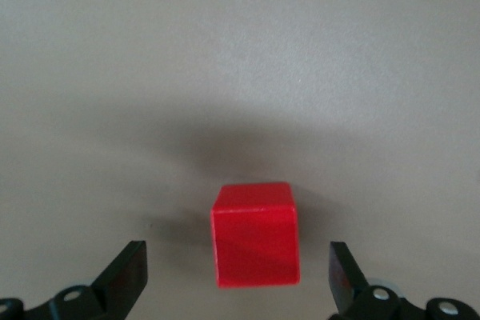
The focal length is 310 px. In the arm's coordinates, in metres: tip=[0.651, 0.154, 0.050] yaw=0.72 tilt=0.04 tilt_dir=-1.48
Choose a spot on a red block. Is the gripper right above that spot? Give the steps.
Red block: at (254, 234)
Where the gripper would land: (241, 236)
Error right in the picture ~ 0.008 m
Error up in the picture ~ 0.001 m
Picture right, in the arm's axes = (cos(yaw), sin(yaw)) = (cos(0.72), sin(0.72)) = (0.752, 0.659)
Picture up, in the arm's axes = (-sin(yaw), cos(yaw)) = (-0.659, 0.752)
Move = error right * picture right + error up * picture up = 0.008 * (0.752, 0.659) + 0.001 * (-0.659, 0.752) = (0.005, 0.006) m
Goal = tip + move = (0.651, 0.154) + (0.005, 0.006) = (0.656, 0.160) m
Distance to move = sqrt(0.005**2 + 0.006**2) = 0.008 m
Lined up (within 0.02 m)? 0.008 < 0.02, so yes
